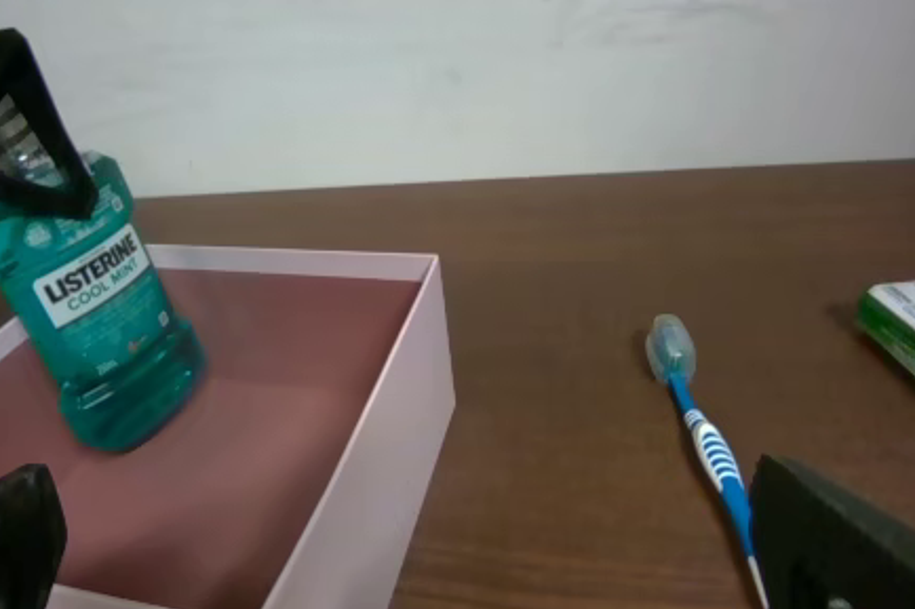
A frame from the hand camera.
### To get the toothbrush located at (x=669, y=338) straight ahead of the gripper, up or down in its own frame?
down

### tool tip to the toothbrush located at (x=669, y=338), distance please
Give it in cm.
30.2

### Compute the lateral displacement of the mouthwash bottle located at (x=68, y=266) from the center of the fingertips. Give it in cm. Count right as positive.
-14.1

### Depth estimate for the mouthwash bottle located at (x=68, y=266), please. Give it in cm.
29.8

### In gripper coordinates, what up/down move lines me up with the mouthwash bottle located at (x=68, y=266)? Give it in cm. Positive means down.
5.9

